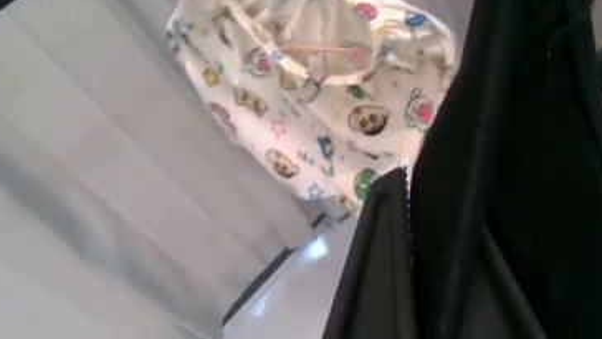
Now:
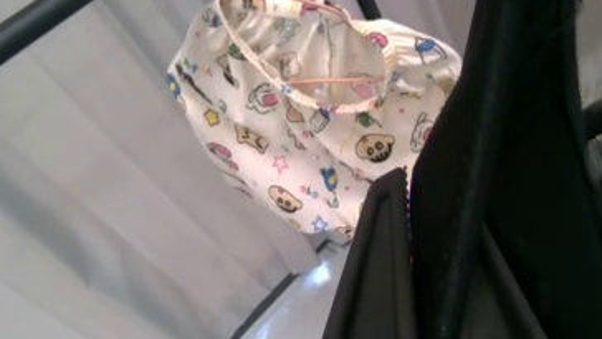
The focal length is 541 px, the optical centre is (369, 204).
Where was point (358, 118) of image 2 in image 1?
[349, 90]
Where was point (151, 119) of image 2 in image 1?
[144, 91]
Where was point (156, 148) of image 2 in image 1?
[149, 120]
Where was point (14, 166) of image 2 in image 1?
[4, 137]
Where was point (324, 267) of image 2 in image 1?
[320, 241]
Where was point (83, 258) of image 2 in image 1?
[77, 232]
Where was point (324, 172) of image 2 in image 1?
[321, 140]
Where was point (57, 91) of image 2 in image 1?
[46, 61]
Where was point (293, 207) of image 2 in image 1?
[290, 172]
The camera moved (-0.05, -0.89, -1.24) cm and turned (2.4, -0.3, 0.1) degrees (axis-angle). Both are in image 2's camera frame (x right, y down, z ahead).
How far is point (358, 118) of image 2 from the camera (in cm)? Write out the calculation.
In image 1: (349, 90)
Lens distortion: small
Corrected for the turn = (349, 90) rotated by (-2.4, 0.3, -0.1) degrees = (352, 114)
Parallax in x = 352 − 358 = -6 px, too small to triangulate
Estimated depth ≈ 66.0 cm
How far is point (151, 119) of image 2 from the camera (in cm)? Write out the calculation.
In image 1: (144, 91)
Lens distortion: small
Corrected for the turn = (144, 91) rotated by (-2.4, 0.3, -0.1) degrees = (149, 115)
Parallax in y = 115 − 119 = -4 px, too small to triangulate
Estimated depth ≈ 131.2 cm
